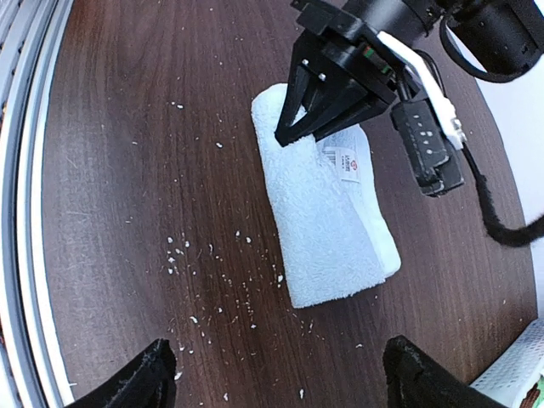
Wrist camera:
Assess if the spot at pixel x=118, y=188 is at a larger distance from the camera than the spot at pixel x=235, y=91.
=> no
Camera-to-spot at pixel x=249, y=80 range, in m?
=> About 0.265 meters.
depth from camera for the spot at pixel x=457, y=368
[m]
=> It's roughly 0.271 meters from the lens.
